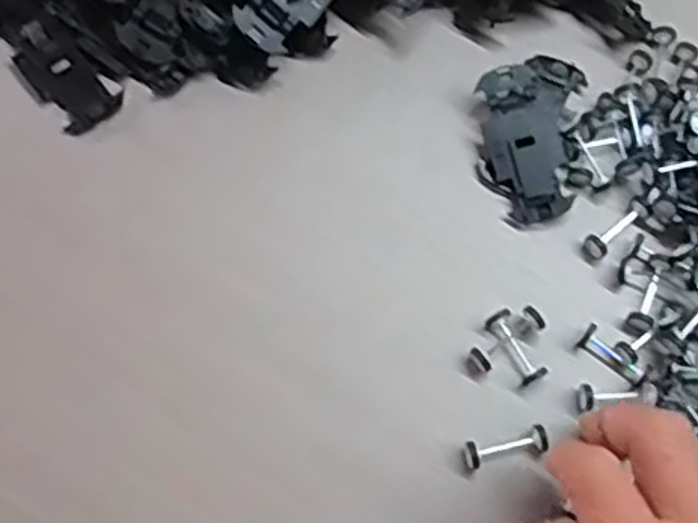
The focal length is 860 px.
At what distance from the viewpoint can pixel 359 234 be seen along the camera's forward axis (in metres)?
0.353

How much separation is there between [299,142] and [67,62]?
0.101 m

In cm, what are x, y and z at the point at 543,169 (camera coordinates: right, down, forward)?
(8.0, -3.7, 34.5)

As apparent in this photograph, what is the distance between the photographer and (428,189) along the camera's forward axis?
35.5 cm

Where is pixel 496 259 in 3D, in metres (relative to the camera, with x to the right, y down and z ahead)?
(0.061, 0.000, 0.344)

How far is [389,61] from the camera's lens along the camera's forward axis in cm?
37.2

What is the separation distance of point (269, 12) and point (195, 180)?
74 millimetres

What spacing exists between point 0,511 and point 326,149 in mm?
187

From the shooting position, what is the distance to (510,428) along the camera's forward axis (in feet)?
1.050

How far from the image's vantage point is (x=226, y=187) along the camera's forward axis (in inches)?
14.16

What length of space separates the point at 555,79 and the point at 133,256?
191mm

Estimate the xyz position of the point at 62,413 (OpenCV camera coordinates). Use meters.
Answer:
(-0.110, 0.060, 0.342)

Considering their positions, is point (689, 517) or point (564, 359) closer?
point (689, 517)

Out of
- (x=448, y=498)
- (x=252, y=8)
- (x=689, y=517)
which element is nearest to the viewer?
(x=689, y=517)

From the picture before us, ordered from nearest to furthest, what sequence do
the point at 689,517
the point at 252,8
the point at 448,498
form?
the point at 689,517 → the point at 448,498 → the point at 252,8

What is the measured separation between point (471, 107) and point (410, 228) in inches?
2.36

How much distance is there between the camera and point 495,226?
1.142ft

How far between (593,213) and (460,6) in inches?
4.31

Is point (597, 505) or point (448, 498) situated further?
point (448, 498)

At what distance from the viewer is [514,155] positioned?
34.6cm

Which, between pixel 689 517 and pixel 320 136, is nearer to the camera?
pixel 689 517

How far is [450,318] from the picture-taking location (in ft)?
1.110

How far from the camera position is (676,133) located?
0.350 meters
